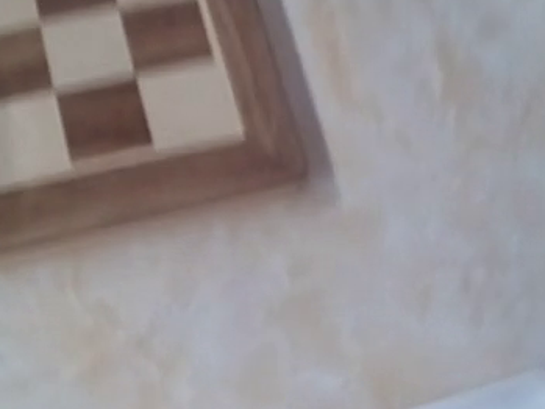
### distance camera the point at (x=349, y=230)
12.5 inches.

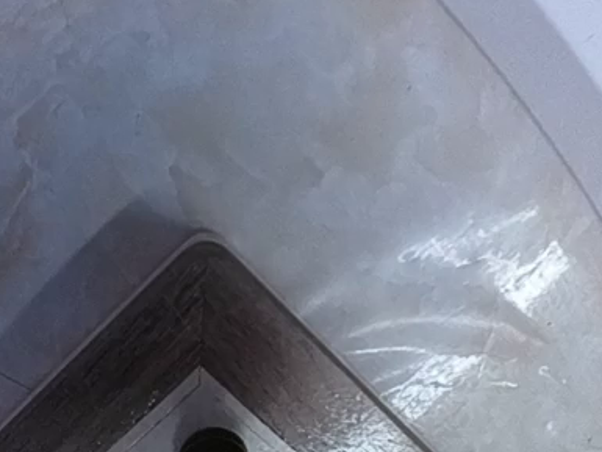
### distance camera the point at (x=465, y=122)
6.0 inches.

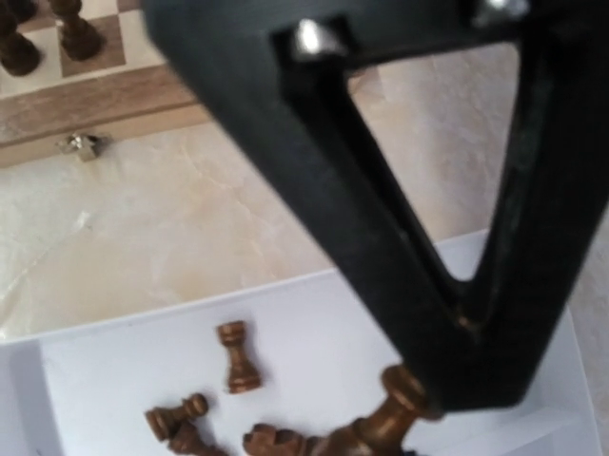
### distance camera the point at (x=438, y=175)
10.2 inches.

